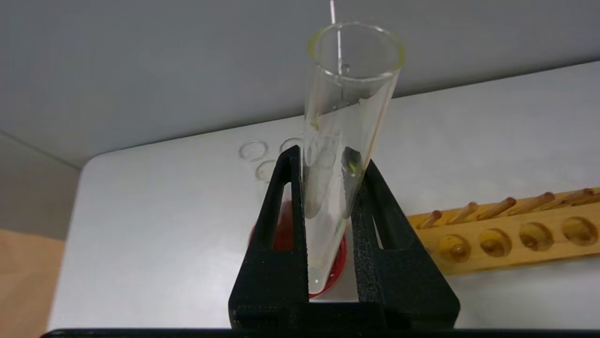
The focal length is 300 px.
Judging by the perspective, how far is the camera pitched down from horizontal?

64°.

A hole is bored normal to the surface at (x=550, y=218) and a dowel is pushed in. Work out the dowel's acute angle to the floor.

74°.

